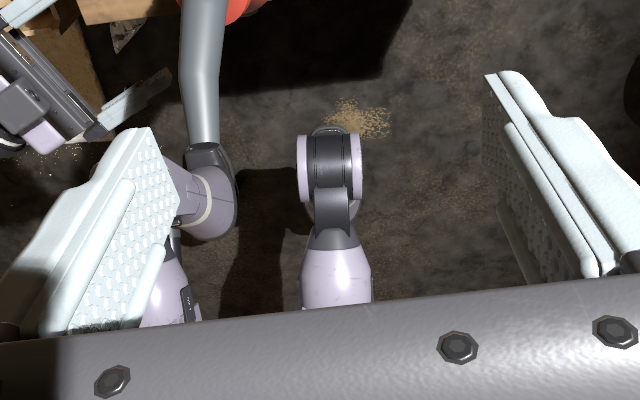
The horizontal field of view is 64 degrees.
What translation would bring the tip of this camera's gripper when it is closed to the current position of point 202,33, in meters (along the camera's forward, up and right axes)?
(0.117, 0.071, -0.062)

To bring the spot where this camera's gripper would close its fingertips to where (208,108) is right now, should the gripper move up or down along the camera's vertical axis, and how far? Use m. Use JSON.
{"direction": "up", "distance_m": 0.031}

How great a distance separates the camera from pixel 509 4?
1.021 m

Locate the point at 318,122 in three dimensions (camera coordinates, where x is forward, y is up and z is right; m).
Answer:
(1.181, 0.179, -0.003)

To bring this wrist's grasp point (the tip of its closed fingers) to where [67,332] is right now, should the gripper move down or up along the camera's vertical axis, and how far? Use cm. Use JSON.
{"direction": "down", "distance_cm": 4.3}

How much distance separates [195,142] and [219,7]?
0.250 ft

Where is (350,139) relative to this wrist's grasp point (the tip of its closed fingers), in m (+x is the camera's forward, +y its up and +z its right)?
(0.638, 0.077, 0.048)

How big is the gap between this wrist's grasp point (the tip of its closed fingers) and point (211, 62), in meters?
0.142

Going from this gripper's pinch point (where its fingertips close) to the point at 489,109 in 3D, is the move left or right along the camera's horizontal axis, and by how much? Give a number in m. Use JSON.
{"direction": "right", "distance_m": 0.045}

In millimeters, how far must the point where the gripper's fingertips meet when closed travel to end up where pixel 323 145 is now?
638

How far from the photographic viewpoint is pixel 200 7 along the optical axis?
271 millimetres

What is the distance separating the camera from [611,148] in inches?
48.02

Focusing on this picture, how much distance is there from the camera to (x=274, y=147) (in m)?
1.222

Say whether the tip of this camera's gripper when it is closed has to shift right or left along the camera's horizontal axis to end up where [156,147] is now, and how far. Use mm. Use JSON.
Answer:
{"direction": "left", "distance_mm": 48}

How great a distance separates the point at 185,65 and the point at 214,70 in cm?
1.5

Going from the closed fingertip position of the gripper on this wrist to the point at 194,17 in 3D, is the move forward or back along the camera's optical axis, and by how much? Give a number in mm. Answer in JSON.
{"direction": "forward", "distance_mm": 118}

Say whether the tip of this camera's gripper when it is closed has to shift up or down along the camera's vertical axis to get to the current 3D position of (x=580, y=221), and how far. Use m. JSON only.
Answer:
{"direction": "down", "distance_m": 0.021}

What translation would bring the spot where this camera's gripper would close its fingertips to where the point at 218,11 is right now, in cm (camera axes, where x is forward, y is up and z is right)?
(12.3, 8.5, -5.4)

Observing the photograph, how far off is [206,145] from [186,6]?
0.248 ft

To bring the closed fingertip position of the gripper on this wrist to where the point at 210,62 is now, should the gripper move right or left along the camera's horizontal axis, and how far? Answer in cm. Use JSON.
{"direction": "left", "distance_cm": 5.7}
